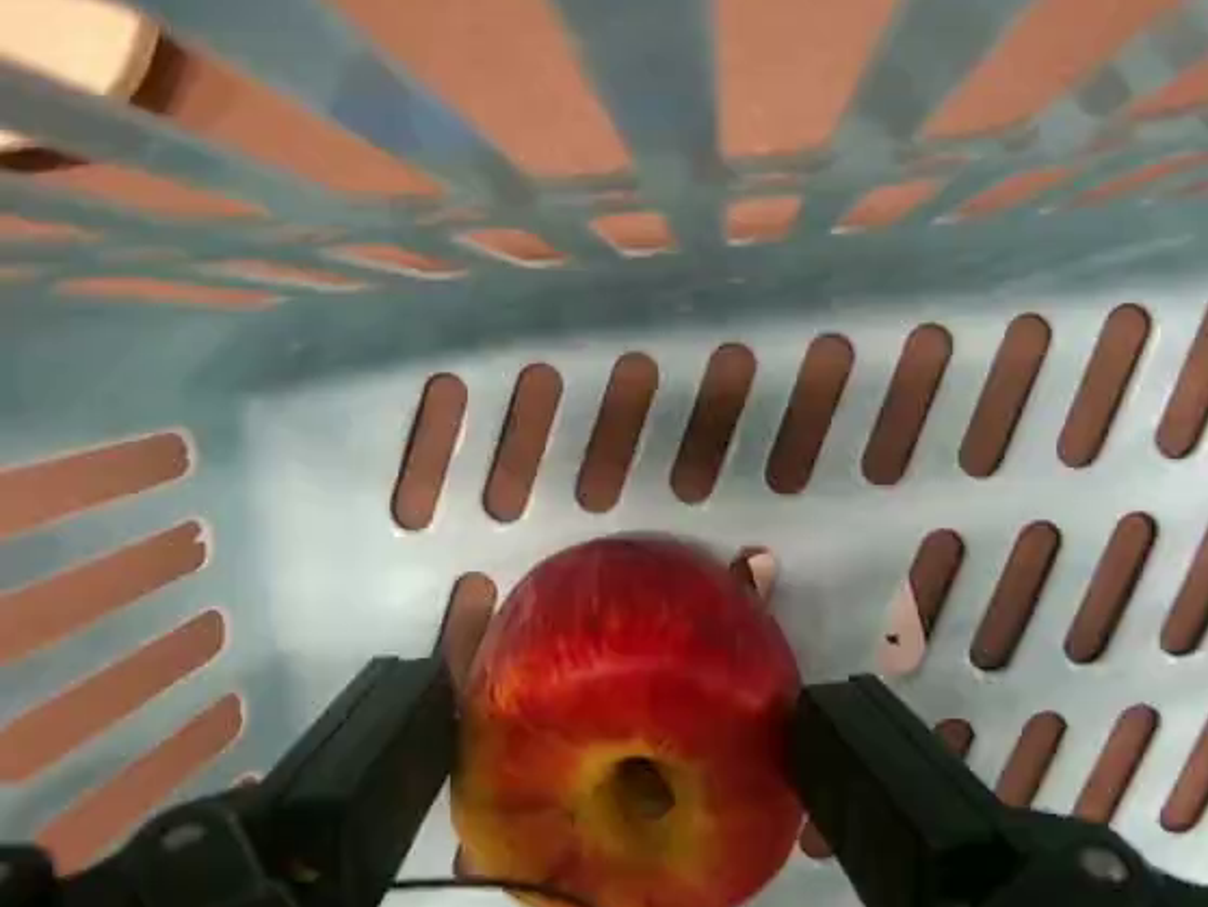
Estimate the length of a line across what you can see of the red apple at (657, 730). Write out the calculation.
Real size ≈ 5.3 cm
Edge pixels: (460, 730), (784, 730)
Size in pixels = 784 − 460 = 324 px
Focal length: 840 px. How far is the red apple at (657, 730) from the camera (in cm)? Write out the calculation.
Depth = focal length × real size / size in pixels = 840 × 5.3 / 324 = 13.7 cm
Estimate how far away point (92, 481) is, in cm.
14.9
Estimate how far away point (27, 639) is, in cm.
13.4
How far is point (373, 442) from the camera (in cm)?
19.2
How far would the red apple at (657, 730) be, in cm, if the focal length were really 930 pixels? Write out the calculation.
Depth = focal length × real size / size in pixels = 930 × 5.3 / 324 = 15.2 cm
